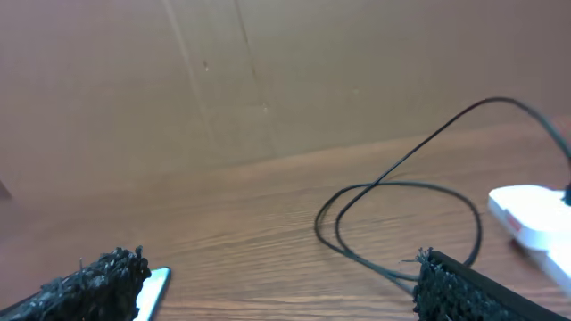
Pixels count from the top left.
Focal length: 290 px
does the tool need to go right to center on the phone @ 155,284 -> No.
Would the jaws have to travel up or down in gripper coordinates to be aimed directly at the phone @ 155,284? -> Down.
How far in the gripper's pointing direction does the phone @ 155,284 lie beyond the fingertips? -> 0.190 m.
